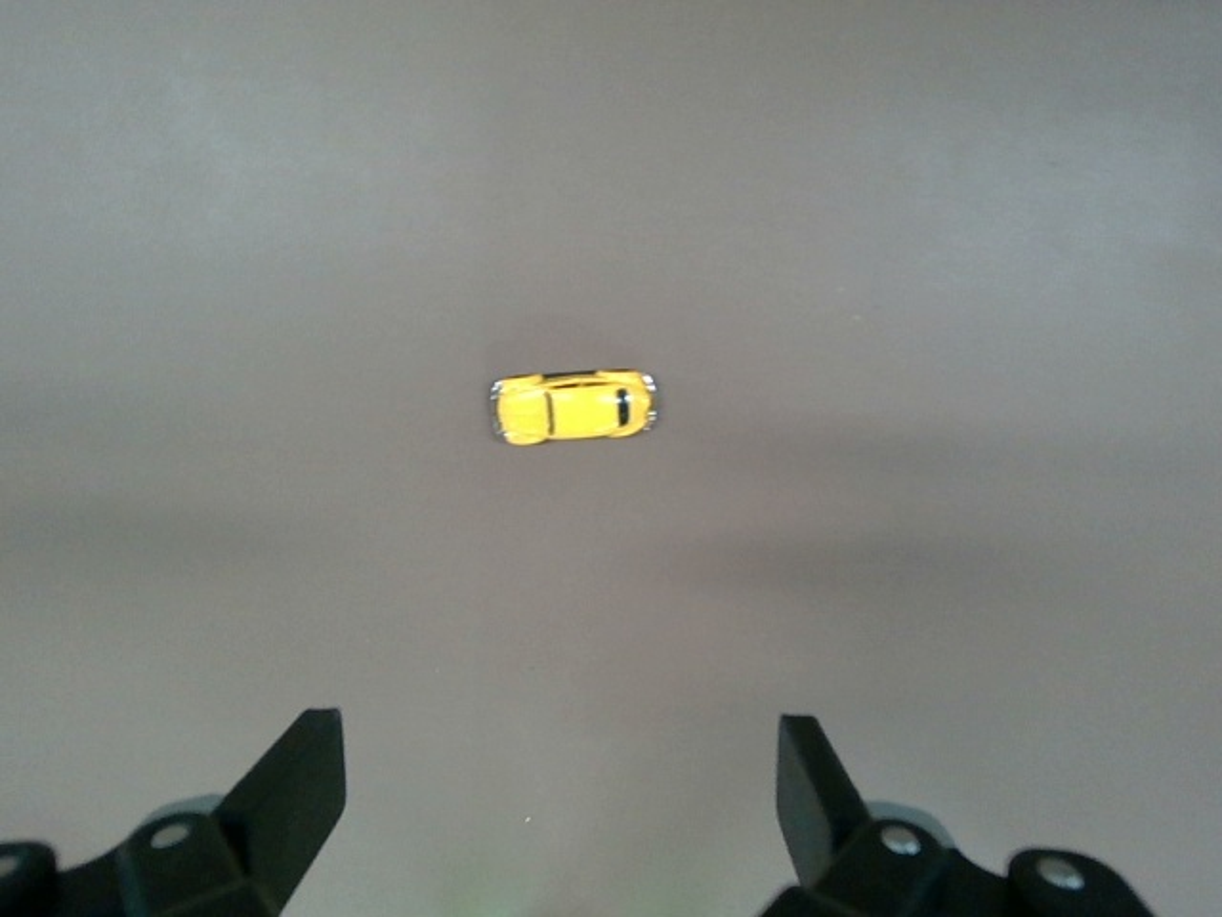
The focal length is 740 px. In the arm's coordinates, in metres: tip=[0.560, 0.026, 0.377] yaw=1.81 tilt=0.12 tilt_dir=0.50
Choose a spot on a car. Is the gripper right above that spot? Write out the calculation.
Car: pixel (573, 409)
Going straight down, the gripper lands at: (578, 431)
Error right in the image ≈ -0.003 m
Error up in the image ≈ 0.016 m
Image right, in the arm's axes = (cos(yaw), sin(yaw)) = (cos(1.81), sin(1.81)) = (-0.237, 0.972)
Image up, in the arm's axes = (-sin(yaw), cos(yaw)) = (-0.972, -0.237)
Move = error right × image right + error up × image up = -0.003 × (-0.237, 0.972) + 0.016 × (-0.972, -0.237) = (-0.015, -0.007) m
Target = tip + move = (0.560, 0.026) + (-0.015, -0.007) = (0.545, 0.019) m
Distance to move = √((-0.015)² + (-0.007)²) = 0.017 m
Lined up (within 0.02 m)? 0.017 < 0.02, so yes
